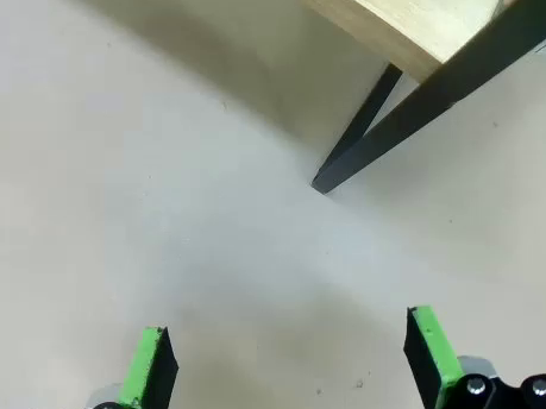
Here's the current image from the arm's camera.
I'd like the distance from the camera to the spot at pixel (447, 27). [inches]
Somewhere near 4.0 in.
I'd like the distance from the camera to the spot at pixel (317, 71). [inches]
Somewhere near 10.6 in.
I'd like the distance from the camera to the spot at pixel (359, 270). [inches]
Somewhere near 10.0 in.
I'd like the distance from the camera to the spot at pixel (169, 23). [inches]
Somewhere near 10.4 in.
I'd like the distance from the camera to the spot at pixel (39, 218). [inches]
Somewhere near 9.3 in.
I'd like the distance from the camera to the spot at pixel (162, 26). [inches]
Somewhere near 10.4 in.
